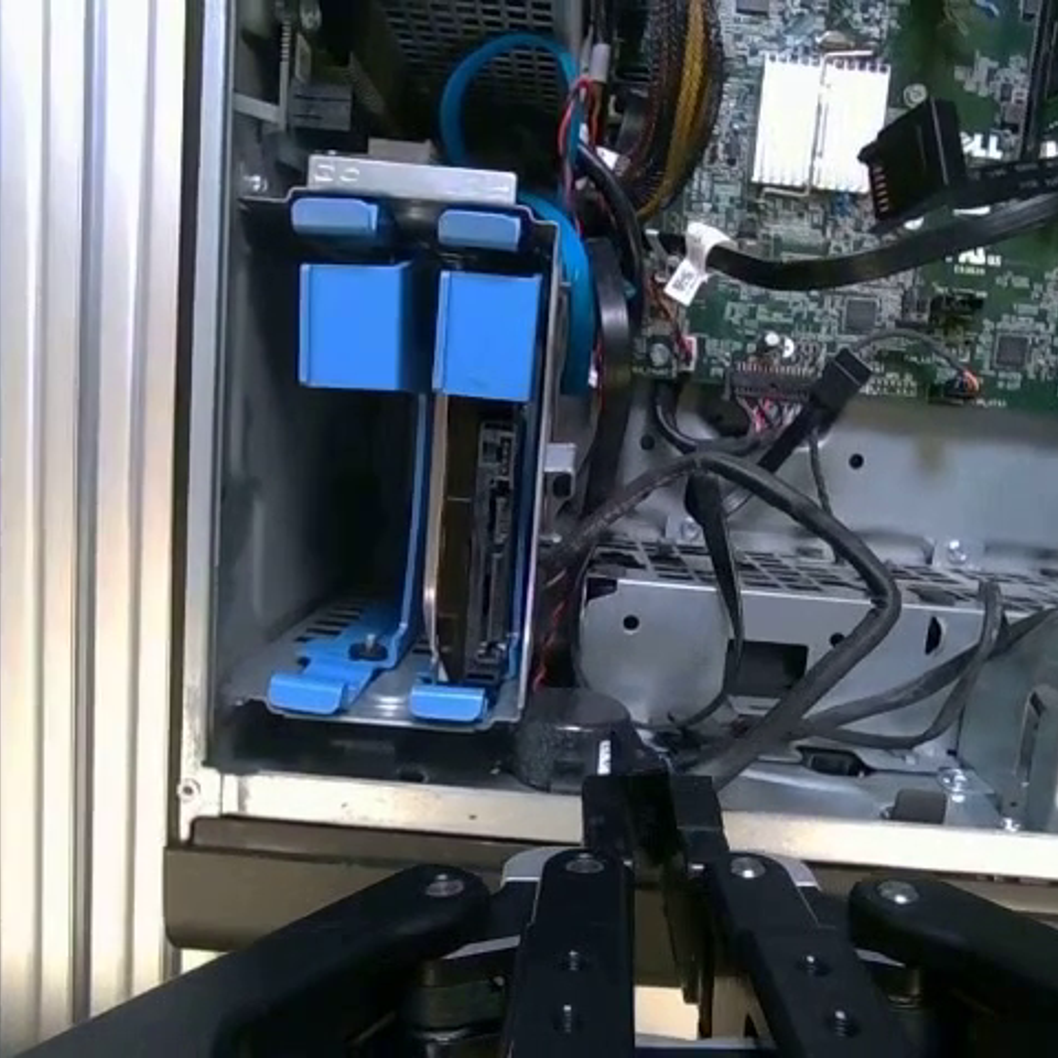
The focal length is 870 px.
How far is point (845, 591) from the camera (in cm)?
26.3
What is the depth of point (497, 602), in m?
0.200
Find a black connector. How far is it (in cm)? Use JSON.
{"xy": [915, 164], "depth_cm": 12.8}
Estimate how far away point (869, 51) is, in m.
0.302
